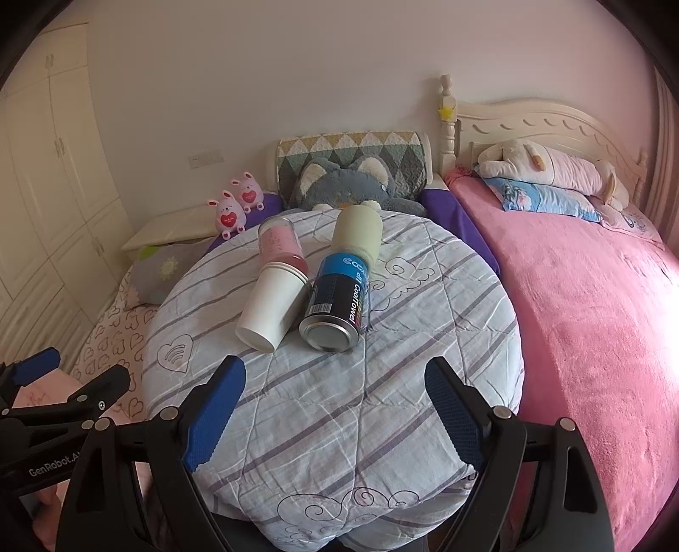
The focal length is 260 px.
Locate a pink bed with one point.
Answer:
[593,319]

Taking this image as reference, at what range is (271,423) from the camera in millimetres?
230

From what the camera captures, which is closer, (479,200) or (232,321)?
(232,321)

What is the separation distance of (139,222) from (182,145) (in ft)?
2.624

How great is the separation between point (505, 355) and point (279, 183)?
1.114 meters

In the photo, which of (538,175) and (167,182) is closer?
(538,175)

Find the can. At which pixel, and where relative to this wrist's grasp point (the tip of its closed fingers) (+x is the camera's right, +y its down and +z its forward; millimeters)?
(339, 300), offset (5, -26, 142)

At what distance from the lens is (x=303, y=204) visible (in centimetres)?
102.2

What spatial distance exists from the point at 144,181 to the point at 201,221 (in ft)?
2.320

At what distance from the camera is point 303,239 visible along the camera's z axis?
488 millimetres

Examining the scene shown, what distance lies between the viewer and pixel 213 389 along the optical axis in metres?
0.085

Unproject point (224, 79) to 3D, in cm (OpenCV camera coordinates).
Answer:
(-56.8, -109.7, 93.8)

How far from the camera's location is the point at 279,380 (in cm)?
26.8

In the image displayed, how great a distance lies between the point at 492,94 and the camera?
2.701 ft

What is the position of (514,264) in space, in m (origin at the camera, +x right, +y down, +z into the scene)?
(0.493, -0.073, 0.594)

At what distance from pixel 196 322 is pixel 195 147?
4.541ft

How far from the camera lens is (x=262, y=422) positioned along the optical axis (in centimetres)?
23.1

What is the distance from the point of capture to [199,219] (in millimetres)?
1314

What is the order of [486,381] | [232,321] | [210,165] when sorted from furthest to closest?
[210,165] → [232,321] → [486,381]
